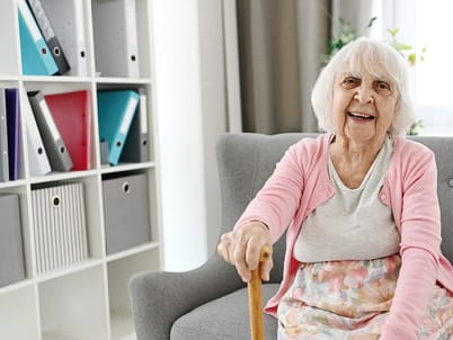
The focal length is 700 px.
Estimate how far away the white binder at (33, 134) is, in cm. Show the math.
Edge pixels: (21, 88), (47, 174)
True span: about 31.1 cm
Span in the image = sqrt((47 - 21)^2 + (174 - 88)^2) = 90 px
Distance = focal length * true span / span in the image = 700 * 31.1 / 90 = 241.9 cm
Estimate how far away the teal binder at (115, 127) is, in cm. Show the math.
Edge pixels: (112, 90), (115, 165)
True span: about 29.7 cm
Span in the image = sqrt((115 - 112)^2 + (165 - 90)^2) = 75 px
Distance = focal length * true span / span in the image = 700 * 29.7 / 75 = 277.2 cm
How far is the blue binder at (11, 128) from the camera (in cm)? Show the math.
Edge pixels: (11, 87), (16, 180)
True span: about 30.2 cm
Span in the image = sqrt((16 - 11)^2 + (180 - 87)^2) = 93 px
Distance = focal length * true span / span in the image = 700 * 30.2 / 93 = 227.3 cm
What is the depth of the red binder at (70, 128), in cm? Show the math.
Edge pixels: (67, 91), (77, 171)
True span: about 29.7 cm
Span in the image = sqrt((77 - 67)^2 + (171 - 91)^2) = 81 px
Distance = focal length * true span / span in the image = 700 * 29.7 / 81 = 256.7 cm
